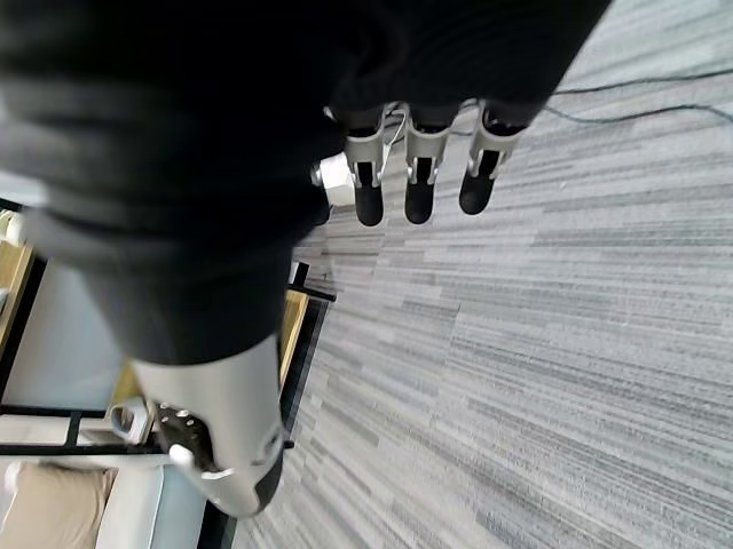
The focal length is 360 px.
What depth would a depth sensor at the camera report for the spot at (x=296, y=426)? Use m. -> Close to 1.227 meters.
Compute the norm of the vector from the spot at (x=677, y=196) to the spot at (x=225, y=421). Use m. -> They're about 0.742 meters apart.
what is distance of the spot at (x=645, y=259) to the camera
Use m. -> 0.568 meters or so.
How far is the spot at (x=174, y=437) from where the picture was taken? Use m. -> 0.057 meters.
